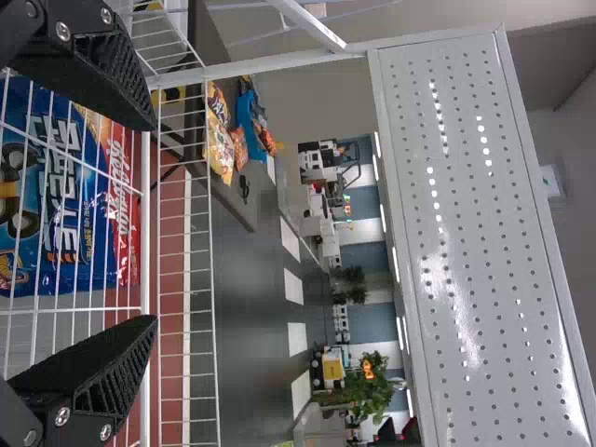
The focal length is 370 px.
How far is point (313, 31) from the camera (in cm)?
47.9
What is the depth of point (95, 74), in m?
0.108
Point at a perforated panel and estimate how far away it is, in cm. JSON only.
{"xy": [484, 234], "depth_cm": 45.2}
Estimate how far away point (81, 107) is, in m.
0.458
